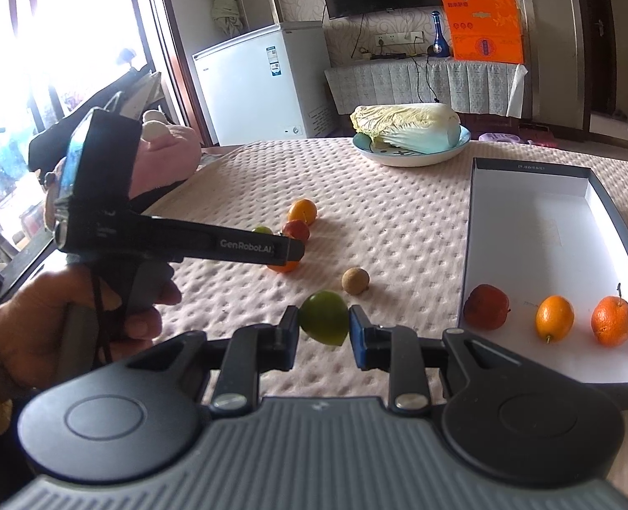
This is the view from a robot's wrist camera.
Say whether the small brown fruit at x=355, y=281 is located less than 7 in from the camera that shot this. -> no
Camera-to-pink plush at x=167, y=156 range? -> 21.4 in
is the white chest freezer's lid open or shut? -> The freezer lid is shut.
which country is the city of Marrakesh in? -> Marrakesh is in Morocco.
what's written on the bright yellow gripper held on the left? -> The gripper on the left is black, not yellow, and it reads GenRobot.AI.
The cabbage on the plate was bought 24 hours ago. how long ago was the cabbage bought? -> It was bought 24 hours ago.
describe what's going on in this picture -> A gripper holds a round green fruit over a quilted tabletop with other fruit, a cabbage on a plate and a shallow white-lined box, while a hand holds another black gripper on the left.
